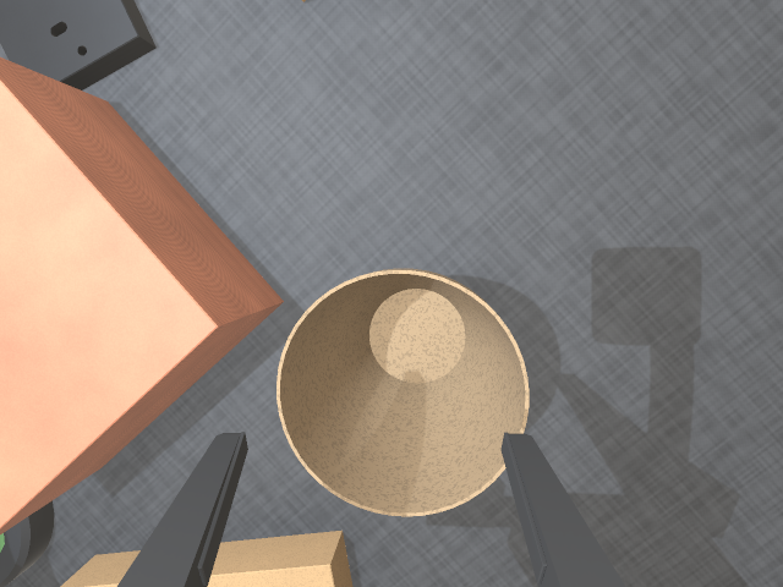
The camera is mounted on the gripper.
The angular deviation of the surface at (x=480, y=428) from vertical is 6 deg.
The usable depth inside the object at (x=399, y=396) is 3.9 in.
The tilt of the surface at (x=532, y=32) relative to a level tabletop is 0 deg.
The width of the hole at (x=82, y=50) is 0.2 in.
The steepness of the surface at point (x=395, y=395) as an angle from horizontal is 76 deg.
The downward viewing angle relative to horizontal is 81 deg.
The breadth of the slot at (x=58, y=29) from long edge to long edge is 0.2 in.
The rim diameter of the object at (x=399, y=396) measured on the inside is 3.1 in.
